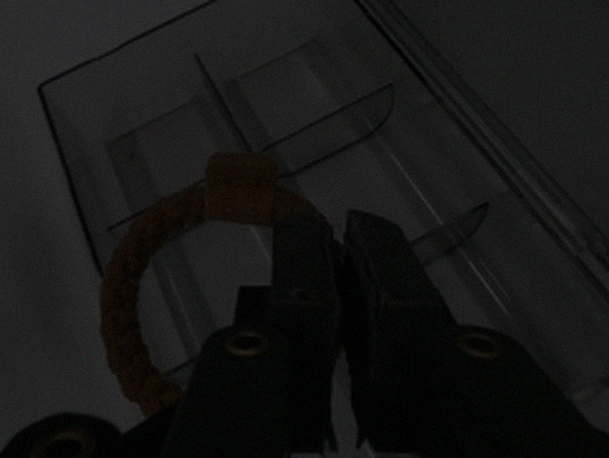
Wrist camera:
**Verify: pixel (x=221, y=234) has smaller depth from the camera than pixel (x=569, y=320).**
no

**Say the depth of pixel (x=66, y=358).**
207 millimeters

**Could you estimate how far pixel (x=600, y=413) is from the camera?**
176 millimeters

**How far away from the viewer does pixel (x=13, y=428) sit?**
198 millimeters

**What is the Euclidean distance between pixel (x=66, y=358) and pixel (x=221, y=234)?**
76 millimeters

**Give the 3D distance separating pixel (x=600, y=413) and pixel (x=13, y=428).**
200 millimeters

